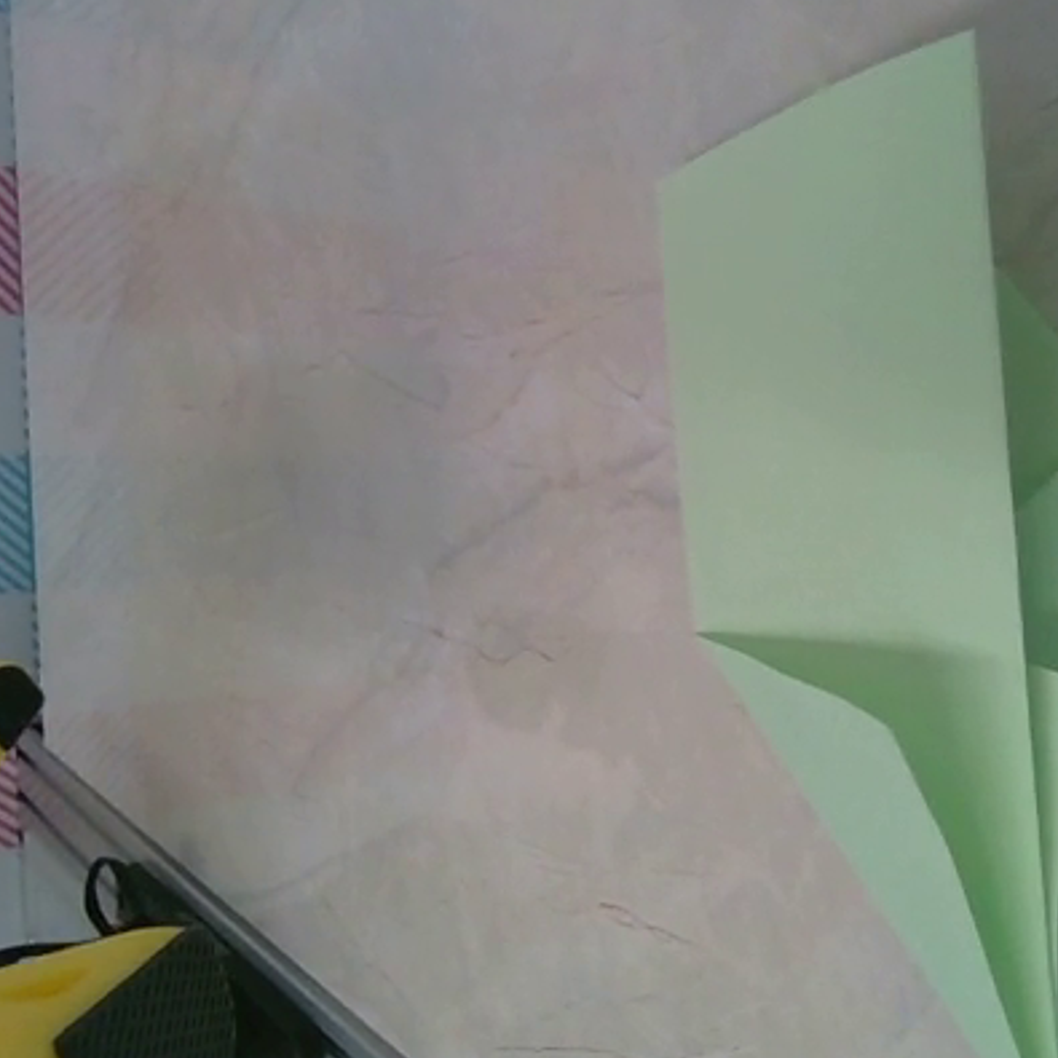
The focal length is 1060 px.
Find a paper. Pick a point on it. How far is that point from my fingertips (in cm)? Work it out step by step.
Where the fingertips would meet: pixel (668, 979), depth ≈ 9.3 cm
Paper: pixel (866, 472), depth ≈ 19.0 cm
Ahead = object depth - fingertip depth = 19.0 - 9.3 = 9.7 cm
Right of the fingertips ≈ 3.7 cm
Down from the fingertips ≈ -5.5 cm
Distance = √(ahead² + right² + down²) = √(9.7² + 3.7² + (-5.5)²) = 11.7 cm
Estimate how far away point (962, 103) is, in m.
0.167
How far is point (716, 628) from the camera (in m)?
0.236
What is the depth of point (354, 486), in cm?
34.8
